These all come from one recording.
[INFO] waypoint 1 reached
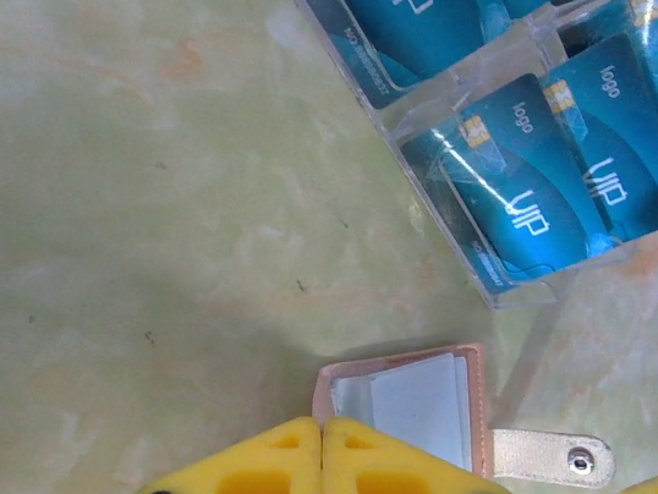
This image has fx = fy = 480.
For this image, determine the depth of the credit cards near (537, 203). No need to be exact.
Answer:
Roughly 198 mm.
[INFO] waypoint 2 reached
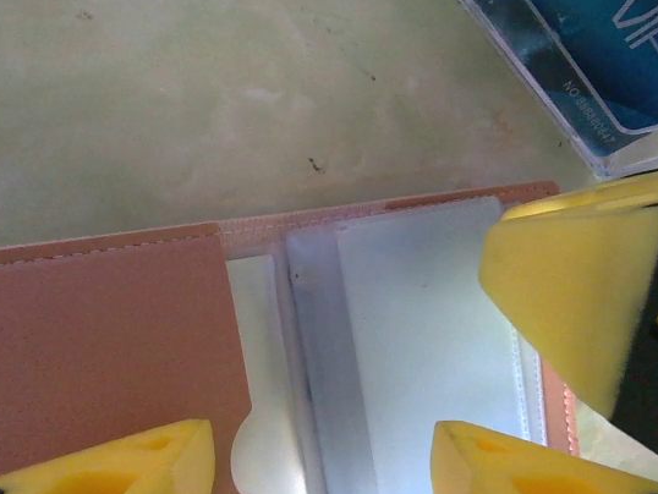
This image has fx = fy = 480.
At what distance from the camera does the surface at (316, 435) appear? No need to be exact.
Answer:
Roughly 120 mm.
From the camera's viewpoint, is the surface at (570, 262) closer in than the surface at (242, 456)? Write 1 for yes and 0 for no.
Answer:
1
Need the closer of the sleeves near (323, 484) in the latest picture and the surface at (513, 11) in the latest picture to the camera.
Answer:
The sleeves near (323, 484) in the latest picture.
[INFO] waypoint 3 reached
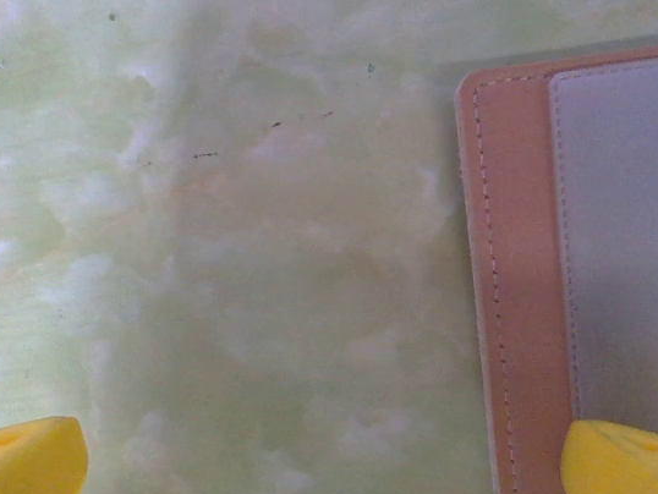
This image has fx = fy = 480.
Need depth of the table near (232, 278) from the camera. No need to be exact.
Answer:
Roughly 105 mm.
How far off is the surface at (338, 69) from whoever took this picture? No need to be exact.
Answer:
Roughly 106 mm.
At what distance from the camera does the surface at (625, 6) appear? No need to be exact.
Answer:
Roughly 101 mm.
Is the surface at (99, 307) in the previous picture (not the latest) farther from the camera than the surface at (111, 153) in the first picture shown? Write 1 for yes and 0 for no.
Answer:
0
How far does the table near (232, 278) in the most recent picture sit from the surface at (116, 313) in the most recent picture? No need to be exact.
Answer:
Roughly 28 mm.
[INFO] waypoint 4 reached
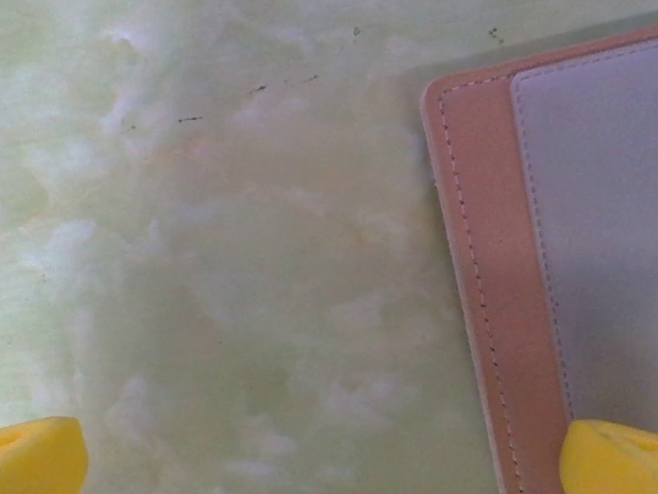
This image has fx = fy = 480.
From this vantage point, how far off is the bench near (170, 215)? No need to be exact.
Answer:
Roughly 106 mm.
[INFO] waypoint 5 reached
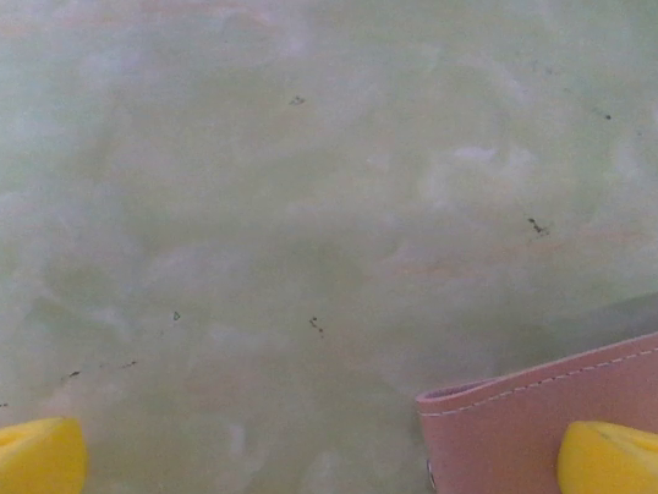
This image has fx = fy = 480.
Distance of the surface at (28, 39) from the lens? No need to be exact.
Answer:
Roughly 101 mm.
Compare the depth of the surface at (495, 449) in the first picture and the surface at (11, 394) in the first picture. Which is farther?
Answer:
The surface at (495, 449) in the first picture.
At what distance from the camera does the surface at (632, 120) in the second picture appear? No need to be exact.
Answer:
Roughly 156 mm.
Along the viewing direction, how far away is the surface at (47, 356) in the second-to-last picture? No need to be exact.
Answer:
Roughly 107 mm.
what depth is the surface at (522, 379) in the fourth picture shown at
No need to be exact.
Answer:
Roughly 98 mm.
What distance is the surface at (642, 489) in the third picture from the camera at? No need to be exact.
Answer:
Roughly 72 mm.
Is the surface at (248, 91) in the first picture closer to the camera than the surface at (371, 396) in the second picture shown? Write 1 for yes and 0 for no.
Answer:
0
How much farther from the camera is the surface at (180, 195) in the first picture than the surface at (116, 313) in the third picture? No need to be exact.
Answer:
32 mm.
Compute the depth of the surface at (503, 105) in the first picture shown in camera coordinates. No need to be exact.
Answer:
Roughly 181 mm.
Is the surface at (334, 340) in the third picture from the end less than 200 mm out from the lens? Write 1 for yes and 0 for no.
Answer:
1
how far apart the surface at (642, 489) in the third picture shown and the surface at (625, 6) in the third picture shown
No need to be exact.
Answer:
Roughly 92 mm.
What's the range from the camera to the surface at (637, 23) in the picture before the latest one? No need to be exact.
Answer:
Roughly 99 mm.
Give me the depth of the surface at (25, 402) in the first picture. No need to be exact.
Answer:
Roughly 110 mm.
